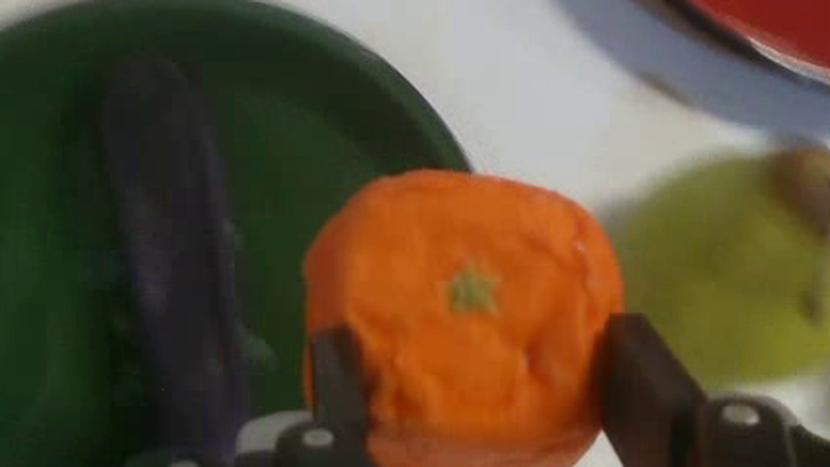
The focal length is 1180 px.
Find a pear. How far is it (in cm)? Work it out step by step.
Pixel: (741, 260)
Endpoints: (724, 157), (761, 382)
Size in pixels = sqrt((761 - 724)^2 + (382 - 157)^2) = 228 px
Actual size ≈ 7.0 cm
Distance from the camera = focal length * actual size / size in pixels = 1180 * 7.0 / 228 = 36.2 cm
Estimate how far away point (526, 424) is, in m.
0.175
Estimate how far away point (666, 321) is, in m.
0.371
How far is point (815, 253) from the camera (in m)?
0.341
